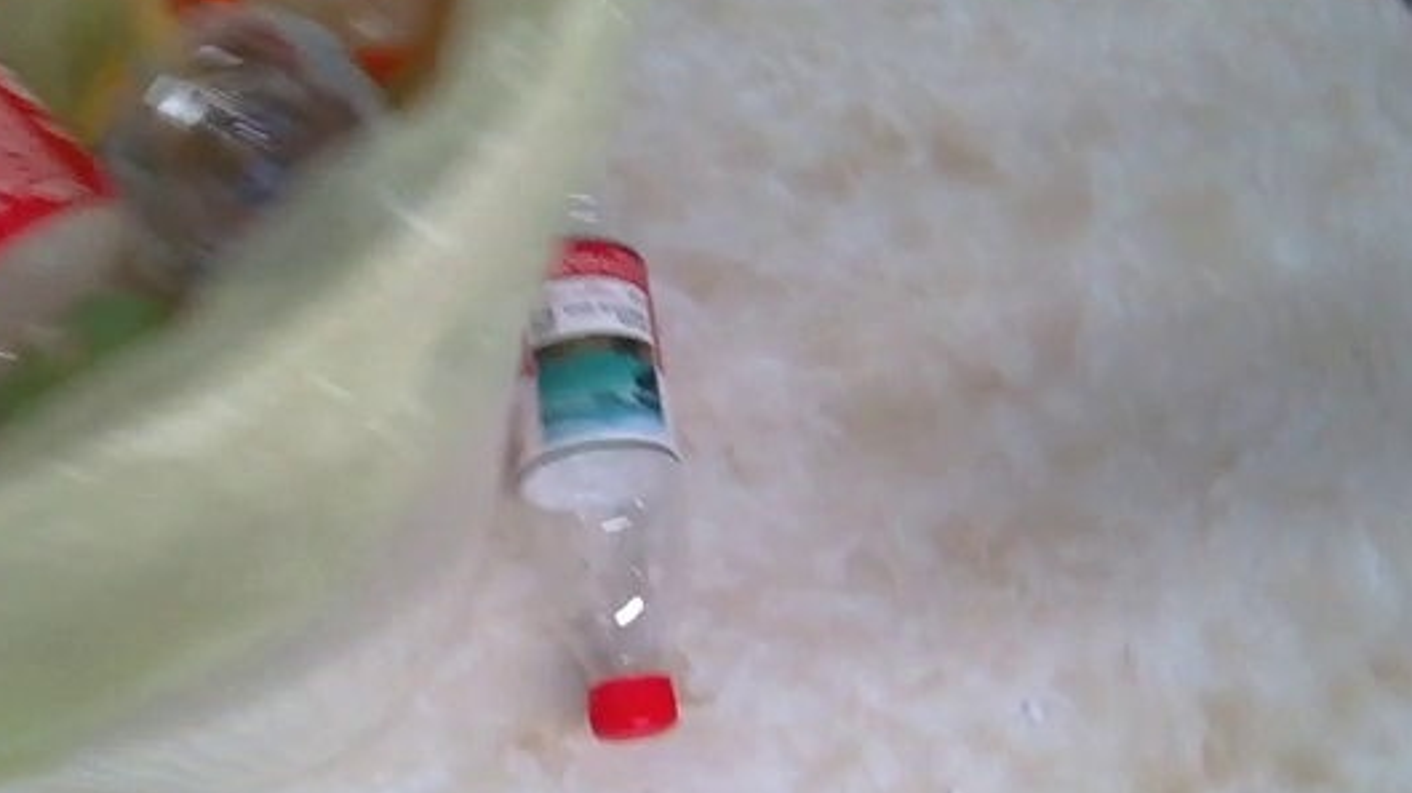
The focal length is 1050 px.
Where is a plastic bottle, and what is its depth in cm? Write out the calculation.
Position in the image: (599, 447)
Edge pixels: (519, 468), (679, 468)
Span in the image = 679 − 519 = 160 px
Physical span ≈ 6.2 cm
Depth = focal length × physical span ÷ span in the image = 1050 × 6.2 ÷ 160 = 40.7 cm
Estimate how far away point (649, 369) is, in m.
0.41
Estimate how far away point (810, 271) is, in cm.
50.0
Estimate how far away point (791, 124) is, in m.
0.53
